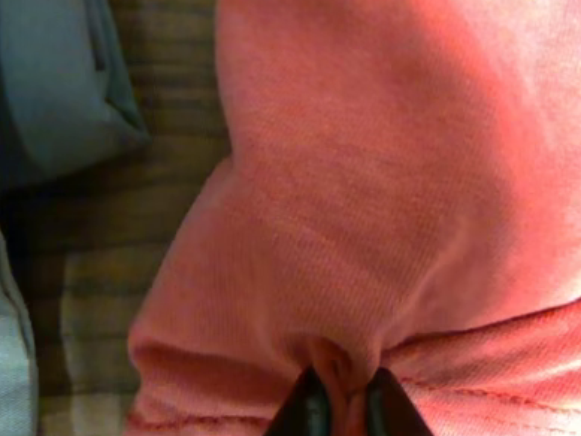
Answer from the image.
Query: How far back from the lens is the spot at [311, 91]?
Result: Estimated at 103 mm.
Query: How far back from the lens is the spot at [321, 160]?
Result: Estimated at 102 mm.
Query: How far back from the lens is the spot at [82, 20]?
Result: Estimated at 82 mm.
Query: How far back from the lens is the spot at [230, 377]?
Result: Estimated at 104 mm.
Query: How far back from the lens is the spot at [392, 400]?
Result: Estimated at 75 mm.
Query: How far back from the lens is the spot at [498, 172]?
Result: Estimated at 102 mm.
